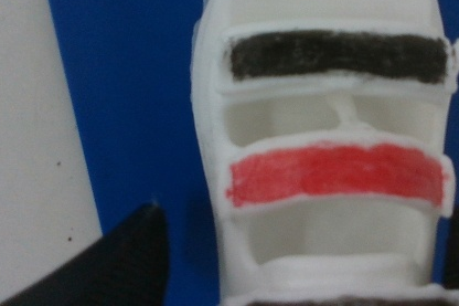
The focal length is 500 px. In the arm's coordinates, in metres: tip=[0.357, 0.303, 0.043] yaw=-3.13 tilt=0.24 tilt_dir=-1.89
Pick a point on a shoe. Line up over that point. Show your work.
Shoe: pixel (332, 52)
Going straight down, the gripper lands at: (310, 239)
Offset right in the picture ≈ 0.001 m
Offset up in the picture ≈ 0.044 m
Picture right, in the arm's axes = (cos(yaw), sin(yaw)) = (cos(-3.13), sin(-3.13)) = (-1.000, -0.012)
Picture up, in the arm's axes = (-sin(yaw), cos(yaw)) = (0.012, -1.000)
Move = offset right × picture right + offset up × picture up = 0.001 × (-1.000, -0.012) + 0.044 × (0.012, -1.000) = (0.000, -0.044) m
Goal = tip + move = (0.357, 0.303) + (0.000, -0.044) = (0.357, 0.259) m
Distance to move = √(0.000² + (-0.044)²) = 0.044 m
Lined up before the move (within 0.02 m)? 0.044 ≥ 0.02, so no
